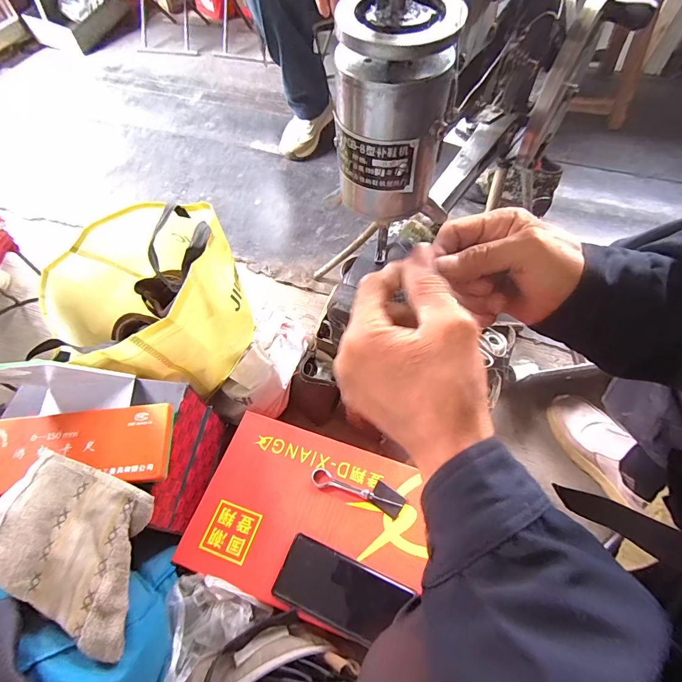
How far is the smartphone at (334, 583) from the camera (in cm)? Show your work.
Edge pixels: (283, 563), (392, 622)
Physical size parallel to the image plane: about 15.0 cm
Size in pixels = sqrt((392 - 283)^2 + (622 - 563)^2) = 124 px
Focal length: about 380 px
Depth = focal length * physical size / size in pixels = 380 * 15.0 / 124 = 46.0 cm
